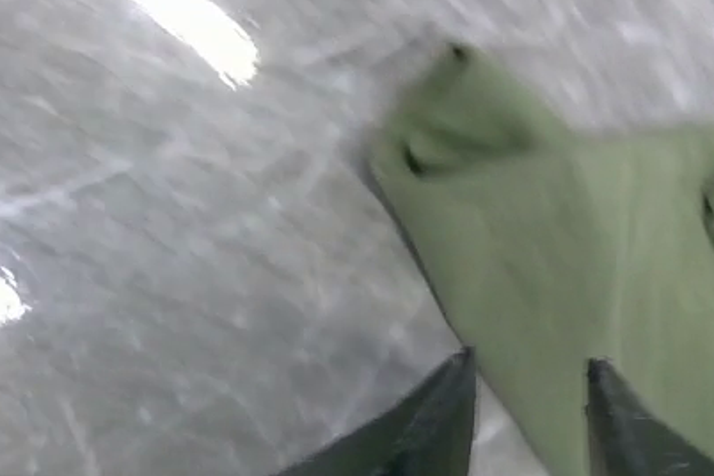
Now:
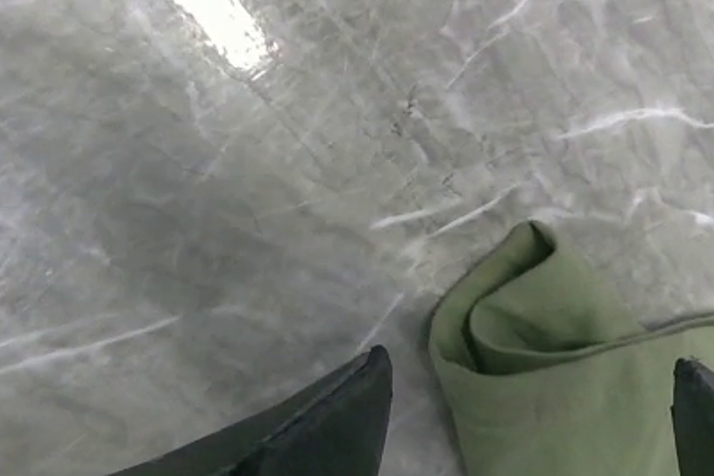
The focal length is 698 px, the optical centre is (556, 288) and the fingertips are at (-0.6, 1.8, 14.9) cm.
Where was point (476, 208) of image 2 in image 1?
[398, 39]
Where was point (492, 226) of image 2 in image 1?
[416, 55]
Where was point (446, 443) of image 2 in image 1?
[414, 268]
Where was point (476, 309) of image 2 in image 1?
[413, 133]
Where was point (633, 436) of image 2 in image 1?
[591, 243]
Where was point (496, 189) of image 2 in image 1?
[413, 17]
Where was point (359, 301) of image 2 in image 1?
[300, 135]
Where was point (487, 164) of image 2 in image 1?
out of view
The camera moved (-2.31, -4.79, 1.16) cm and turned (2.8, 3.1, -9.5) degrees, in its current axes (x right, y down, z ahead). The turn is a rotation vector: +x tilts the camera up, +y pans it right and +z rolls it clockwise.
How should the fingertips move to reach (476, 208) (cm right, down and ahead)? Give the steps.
Match in image 1: (398, 39)
Lens distortion: small
Without the rotation = (398, 39) rotated by (-2.8, -3.1, 9.5) degrees = (402, 48)
Shift in y = 48 − 208 = -160 px
Pixels from centre = 48 − 288 = -240 px
Depth = (focal length × move down − pixels from centre × move ahead) / shift = (698 × (-4.79) − (-240) × 1.16) / (-160) = (-3343.42 − (-278.4)) / (-160) = -3065.02 / (-160) = 19.2 cm
Right of the camera = (x − centre x) × depth / focal length = (476 − 556) × 19.2 / 698 = -2.2 cm
Down from the camera = (y − centre y) × depth / focal length = (208 − 288) × 19.2 / 698 = -2.2 cm
From the fingertips = (right, down, depth) − fingertips = (-2.2, -2.2, 19.2) − (-0.6, 1.8, 14.9) = (-1.6, -4.0, 4.3) cm
Would the fingertips close on that exact spot? no
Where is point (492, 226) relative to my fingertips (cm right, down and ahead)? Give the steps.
Match in image 1: (416, 55)
Lens distortion: small
Without the rotation = (416, 55) rotated by (-2.8, -3.1, 9.5) degrees = (417, 67)
Shift in y = 67 − 226 = -159 px
Pixels from centre = 67 − 288 = -221 px
Depth = (focal length × move down − pixels from centre × move ahead) / shift = (698 × (-4.79) − (-221) × 1.16) / (-159) = (-3343.42 − (-256.36)) / (-159) = -3087.06 / (-159) = 19.4 cm
Right of the camera = (x − centre x) × depth / focal length = (492 − 556) × 19.4 / 698 = -1.8 cm
Down from the camera = (y − centre y) × depth / focal length = (226 − 288) × 19.4 / 698 = -1.7 cm
From the fingertips = (right, down, depth) − fingertips = (-1.8, -1.7, 19.4) − (-0.6, 1.8, 14.9) = (-1.2, -3.5, 4.5) cm
Would the fingertips close on that exact spot? no
